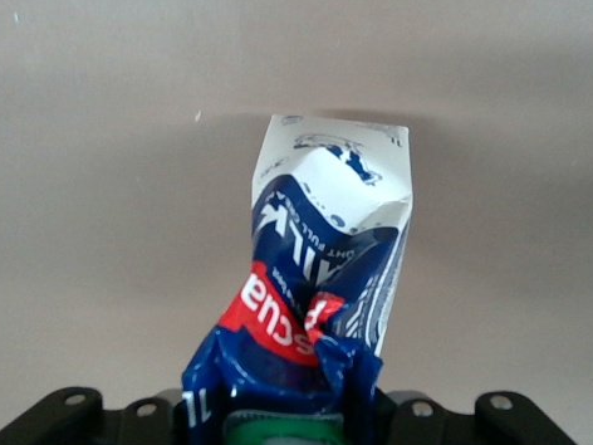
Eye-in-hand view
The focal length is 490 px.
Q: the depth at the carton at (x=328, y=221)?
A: Approx. 15.2 centimetres.
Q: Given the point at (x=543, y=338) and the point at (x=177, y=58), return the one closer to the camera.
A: The point at (x=177, y=58).
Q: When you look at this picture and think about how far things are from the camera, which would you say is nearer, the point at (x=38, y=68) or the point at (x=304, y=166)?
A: The point at (x=304, y=166).
